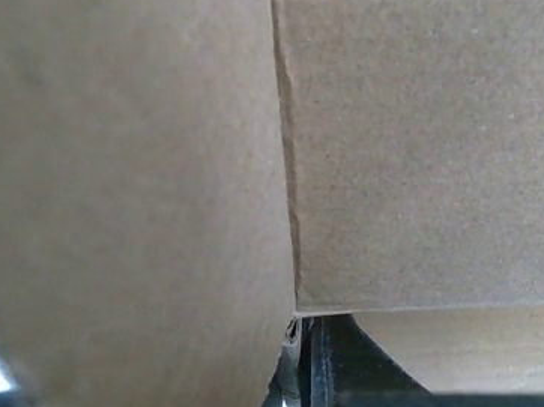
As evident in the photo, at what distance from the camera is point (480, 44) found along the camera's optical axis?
82 mm

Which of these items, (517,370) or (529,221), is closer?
(529,221)

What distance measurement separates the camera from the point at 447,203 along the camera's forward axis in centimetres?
9.6

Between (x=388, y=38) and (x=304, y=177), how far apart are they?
0.082 feet

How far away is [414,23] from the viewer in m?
0.081

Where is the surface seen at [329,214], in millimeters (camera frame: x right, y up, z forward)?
(10, -2, 97)

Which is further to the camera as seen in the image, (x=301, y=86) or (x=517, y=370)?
(x=517, y=370)

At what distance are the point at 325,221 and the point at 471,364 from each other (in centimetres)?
9.4

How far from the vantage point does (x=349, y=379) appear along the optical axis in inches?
3.22

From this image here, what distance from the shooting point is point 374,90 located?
8.6 cm

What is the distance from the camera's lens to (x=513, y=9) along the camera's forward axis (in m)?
0.079

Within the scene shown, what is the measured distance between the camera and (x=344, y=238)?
0.099 metres

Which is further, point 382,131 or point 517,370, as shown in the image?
point 517,370

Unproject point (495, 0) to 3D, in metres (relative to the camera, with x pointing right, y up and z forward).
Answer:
(0.031, 0.028, 0.078)

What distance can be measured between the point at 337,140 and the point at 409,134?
0.037 ft

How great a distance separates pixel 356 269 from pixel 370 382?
0.026m

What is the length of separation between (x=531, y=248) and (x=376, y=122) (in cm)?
3.7

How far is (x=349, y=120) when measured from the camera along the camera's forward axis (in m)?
0.089

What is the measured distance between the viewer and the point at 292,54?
8.3 centimetres

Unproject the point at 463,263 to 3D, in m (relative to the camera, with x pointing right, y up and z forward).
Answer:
(0.034, -0.011, 0.102)

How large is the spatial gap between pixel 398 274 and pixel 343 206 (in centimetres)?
1.8
